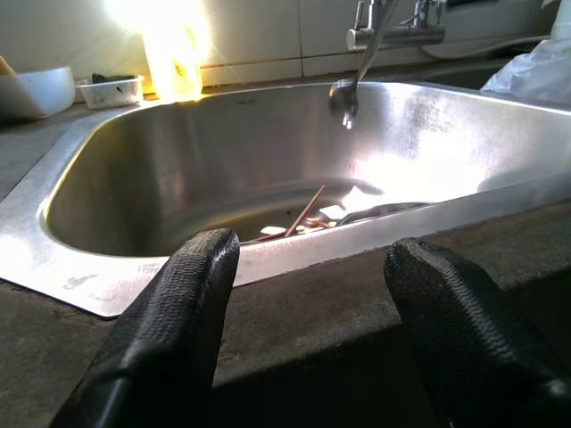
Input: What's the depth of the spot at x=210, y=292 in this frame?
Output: 7.6 centimetres.
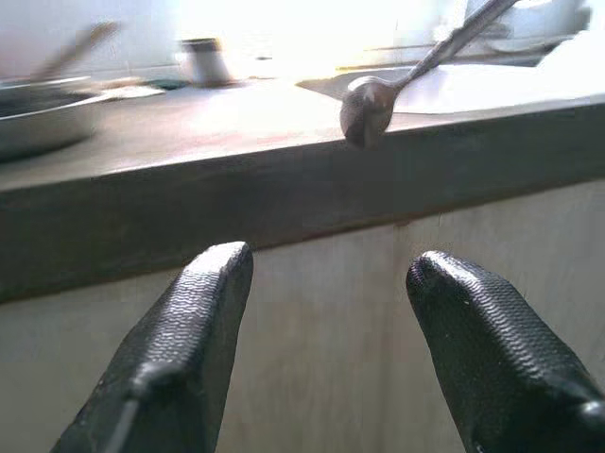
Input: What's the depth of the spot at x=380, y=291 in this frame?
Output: 40.0 centimetres.
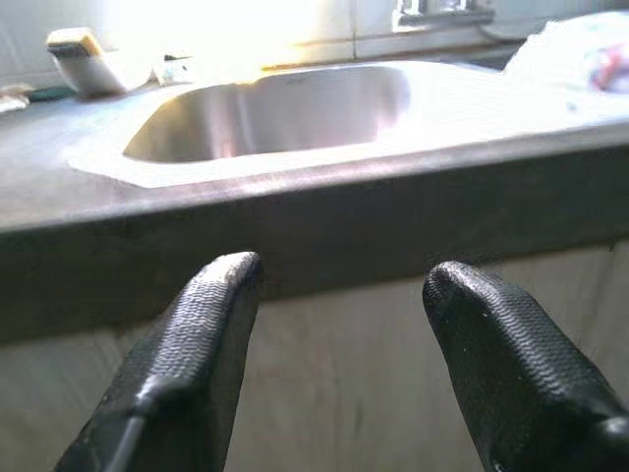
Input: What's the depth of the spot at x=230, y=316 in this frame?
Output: 7.1 centimetres.
